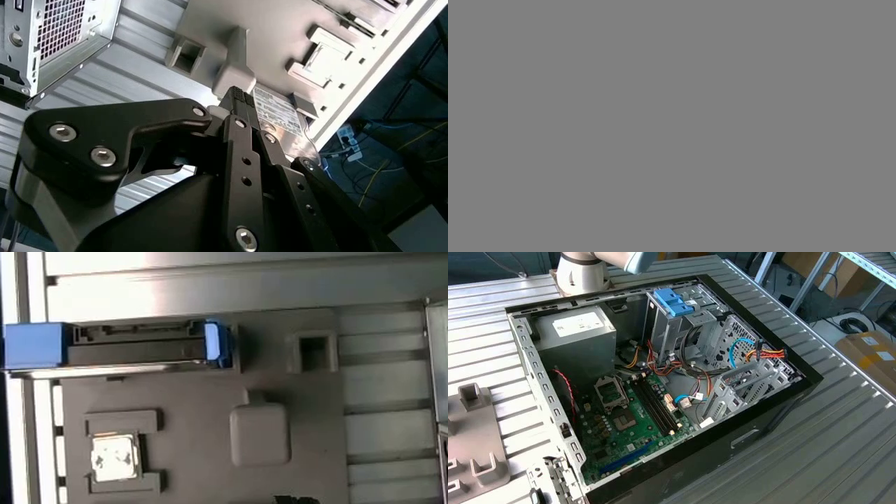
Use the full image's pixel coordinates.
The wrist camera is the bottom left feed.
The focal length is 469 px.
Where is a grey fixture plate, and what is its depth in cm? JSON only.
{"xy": [202, 408], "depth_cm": 36.5}
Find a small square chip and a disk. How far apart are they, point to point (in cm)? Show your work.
Small square chip: at (114, 458), depth ≈ 35.0 cm
Disk: at (137, 344), depth ≈ 21.8 cm
Gap in the image plane ≈ 10.1 cm
Depth gap = 35.0 - 21.8 = 13.2 cm
Total distance = sqrt(gap in the image plane^2 + depth gap^2) = sqrt(10.1^2 + 13.2^2) = 16.6 cm
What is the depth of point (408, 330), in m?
0.376
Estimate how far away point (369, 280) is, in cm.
37.7
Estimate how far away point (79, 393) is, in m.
0.365
